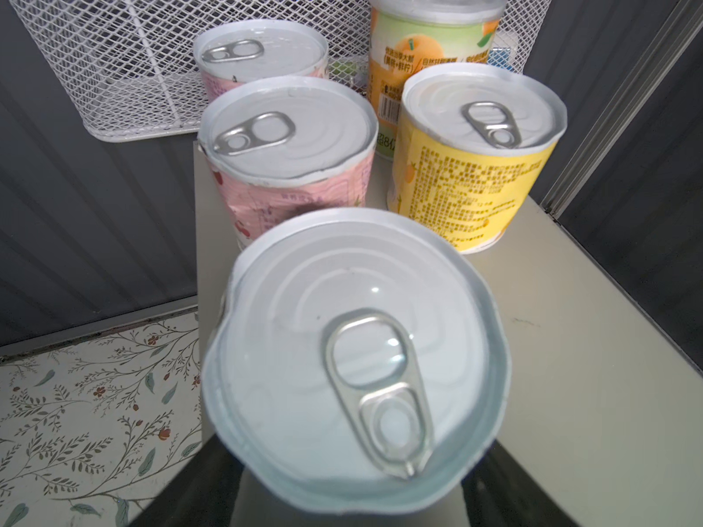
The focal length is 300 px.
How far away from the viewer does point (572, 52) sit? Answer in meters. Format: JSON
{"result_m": 0.451}
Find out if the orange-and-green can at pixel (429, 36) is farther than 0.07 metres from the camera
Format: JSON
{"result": true}
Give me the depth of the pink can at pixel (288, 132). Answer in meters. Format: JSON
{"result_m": 0.124}
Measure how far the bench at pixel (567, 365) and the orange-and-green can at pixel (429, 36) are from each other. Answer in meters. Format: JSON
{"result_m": 0.164}
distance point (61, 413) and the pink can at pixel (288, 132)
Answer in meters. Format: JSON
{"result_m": 0.562}
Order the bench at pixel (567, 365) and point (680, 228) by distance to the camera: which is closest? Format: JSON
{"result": "bench at pixel (567, 365)"}
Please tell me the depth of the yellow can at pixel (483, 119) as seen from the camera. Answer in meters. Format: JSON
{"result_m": 0.135}
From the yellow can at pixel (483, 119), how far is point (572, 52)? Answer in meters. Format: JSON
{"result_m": 0.483}
